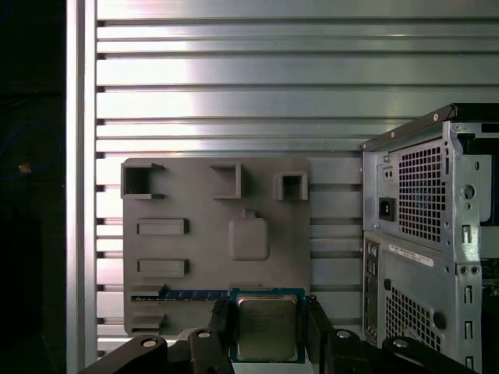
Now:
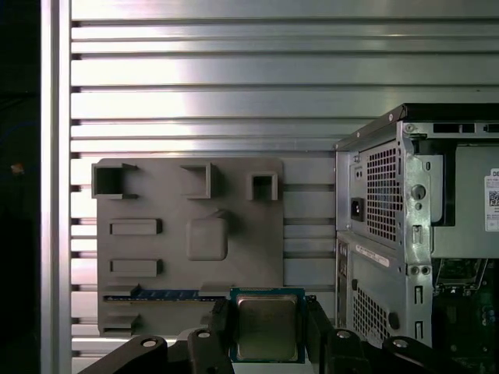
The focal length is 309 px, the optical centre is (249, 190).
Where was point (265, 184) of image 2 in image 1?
[293, 184]
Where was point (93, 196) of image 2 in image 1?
[122, 196]
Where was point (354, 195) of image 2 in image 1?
[382, 195]
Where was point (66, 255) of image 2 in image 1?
[92, 255]
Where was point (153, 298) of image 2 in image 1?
[181, 298]
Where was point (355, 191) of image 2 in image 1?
[384, 191]
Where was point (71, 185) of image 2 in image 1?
[96, 185]
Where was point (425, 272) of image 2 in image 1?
[474, 272]
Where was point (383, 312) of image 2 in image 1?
[426, 312]
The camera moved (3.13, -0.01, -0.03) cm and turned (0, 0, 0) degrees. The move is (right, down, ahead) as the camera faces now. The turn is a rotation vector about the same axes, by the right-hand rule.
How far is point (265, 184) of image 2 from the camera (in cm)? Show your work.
Same point in image 1: (293, 184)
Lens distortion: small
With the camera's turn undone = (293, 184) rotated by (0, 0, 0) degrees = (293, 184)
Parallax in x = 293 - 265 = 28 px
Pixels from centre = 293 - 249 = 44 px
Depth = (focal length * move right - pixels from centre * move ahead) / parallax = (309 * 3.13 - 44 * (-0.03)) / 28 = (967.17 - (-1.32)) / 28 = 968.49 / 28 = 34.6 cm
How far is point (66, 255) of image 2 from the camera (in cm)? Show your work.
Same point in image 1: (92, 255)
Lens distortion: small
With the camera's turn undone = (92, 255) rotated by (0, 0, 0) degrees = (92, 255)
Parallax in x = 92 - 66 = 26 px
Pixels from centre = 92 - 249 = -157 px
Depth = (focal length * move right - pixels from centre * move ahead) / parallax = (309 * 3.13 - (-157) * (-0.03)) / 26 = (967.17 - 4.71) / 26 = 962.46 / 26 = 37.0 cm
